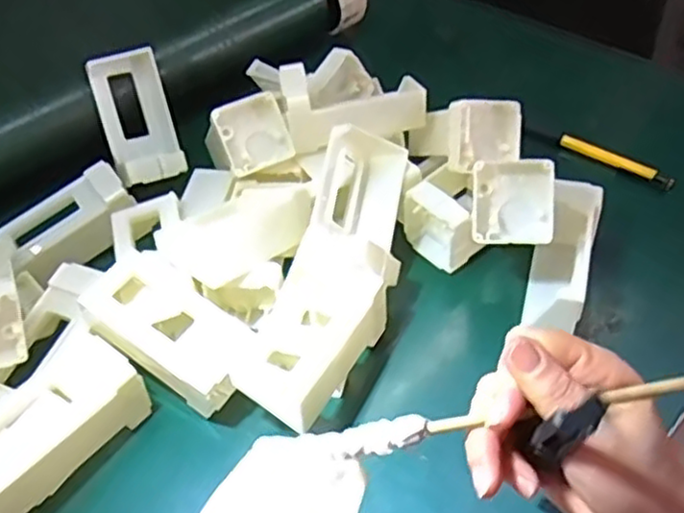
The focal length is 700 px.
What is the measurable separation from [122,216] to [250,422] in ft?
0.578

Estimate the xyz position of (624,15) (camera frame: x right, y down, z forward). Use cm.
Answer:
(91.7, -78.0, 226.2)

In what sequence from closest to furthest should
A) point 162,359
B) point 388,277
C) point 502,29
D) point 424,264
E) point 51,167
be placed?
point 162,359 < point 388,277 < point 424,264 < point 51,167 < point 502,29

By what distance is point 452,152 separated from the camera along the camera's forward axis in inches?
20.57

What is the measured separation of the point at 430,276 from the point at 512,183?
10.0 centimetres

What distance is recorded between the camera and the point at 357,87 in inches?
24.13

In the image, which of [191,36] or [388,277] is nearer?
[388,277]

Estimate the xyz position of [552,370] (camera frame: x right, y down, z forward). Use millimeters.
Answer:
(91, 49, 301)

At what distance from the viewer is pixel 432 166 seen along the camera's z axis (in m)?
0.565

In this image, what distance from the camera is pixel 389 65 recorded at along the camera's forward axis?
76.9 cm

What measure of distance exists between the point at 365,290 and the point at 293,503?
0.169 m

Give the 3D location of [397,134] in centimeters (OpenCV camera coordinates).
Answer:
(4.4, -9.7, 55.9)

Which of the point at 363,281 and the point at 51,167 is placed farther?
the point at 51,167

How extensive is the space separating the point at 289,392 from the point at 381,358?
9.1 centimetres

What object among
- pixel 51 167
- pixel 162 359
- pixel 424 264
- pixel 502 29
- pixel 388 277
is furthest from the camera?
pixel 502 29

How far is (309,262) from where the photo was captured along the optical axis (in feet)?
1.534

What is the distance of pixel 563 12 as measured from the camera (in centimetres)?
218.7

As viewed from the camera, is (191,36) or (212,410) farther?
(191,36)

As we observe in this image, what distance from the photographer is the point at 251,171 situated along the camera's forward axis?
0.532m

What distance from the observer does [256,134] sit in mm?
543

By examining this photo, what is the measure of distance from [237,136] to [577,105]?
0.338 meters

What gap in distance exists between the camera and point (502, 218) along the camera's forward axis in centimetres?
46.9

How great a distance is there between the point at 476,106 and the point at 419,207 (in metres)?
0.089
